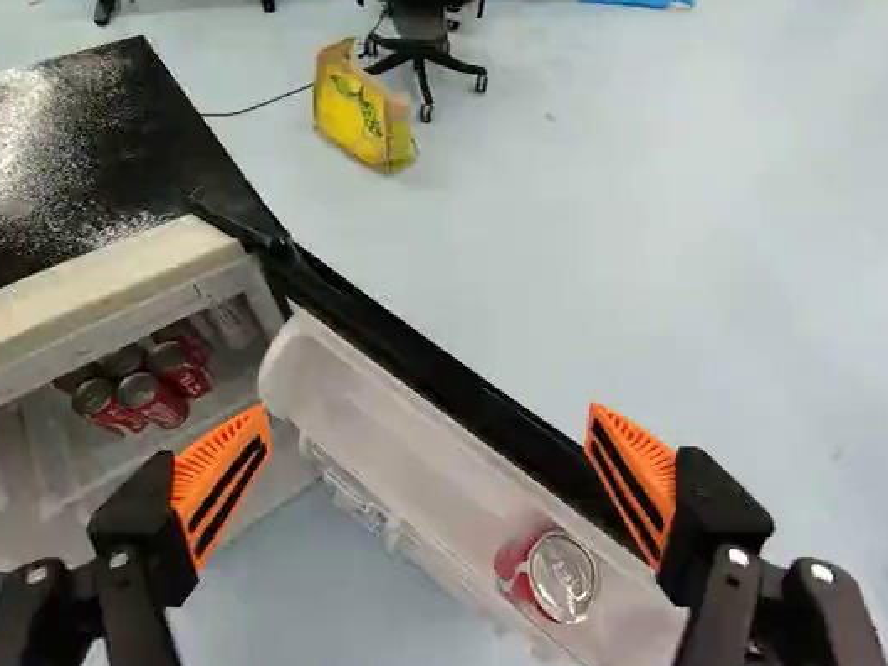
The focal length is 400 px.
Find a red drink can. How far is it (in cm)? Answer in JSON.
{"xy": [548, 576], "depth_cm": 28.7}
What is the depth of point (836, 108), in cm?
209.9
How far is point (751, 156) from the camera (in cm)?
180.2
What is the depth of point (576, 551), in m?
0.296
